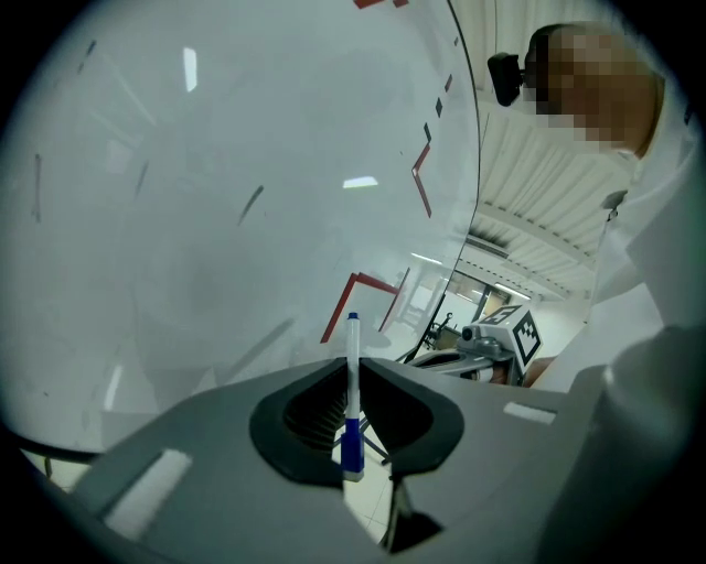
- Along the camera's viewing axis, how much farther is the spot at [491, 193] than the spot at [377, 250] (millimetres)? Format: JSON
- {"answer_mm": 1971}
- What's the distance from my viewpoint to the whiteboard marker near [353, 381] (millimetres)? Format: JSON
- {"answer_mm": 103}
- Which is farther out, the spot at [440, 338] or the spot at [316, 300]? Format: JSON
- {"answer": "spot at [440, 338]"}
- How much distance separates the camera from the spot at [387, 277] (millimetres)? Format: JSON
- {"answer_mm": 224}
